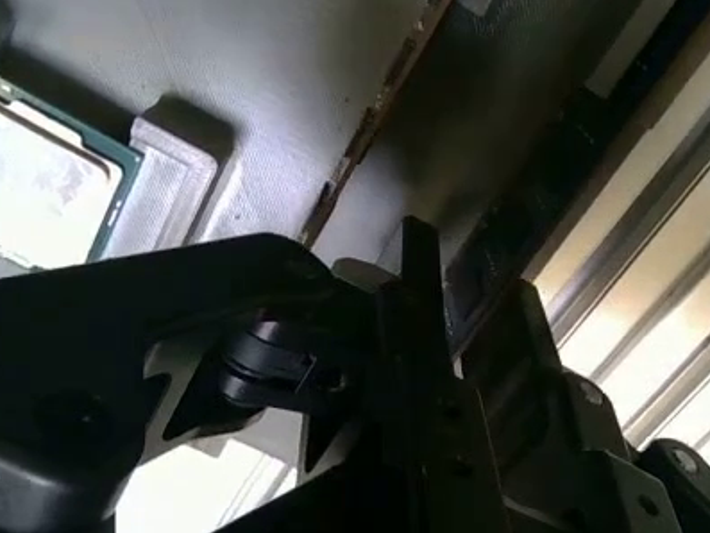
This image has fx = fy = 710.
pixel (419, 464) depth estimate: 0.077 m.
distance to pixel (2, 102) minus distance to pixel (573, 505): 0.054 m.
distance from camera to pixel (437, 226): 0.156 m.
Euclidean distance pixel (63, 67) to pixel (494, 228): 0.093 m.
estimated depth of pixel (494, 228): 0.150 m.
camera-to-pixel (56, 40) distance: 0.147 m.
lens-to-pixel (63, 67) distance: 0.149 m.
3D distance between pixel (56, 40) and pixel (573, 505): 0.128 m.
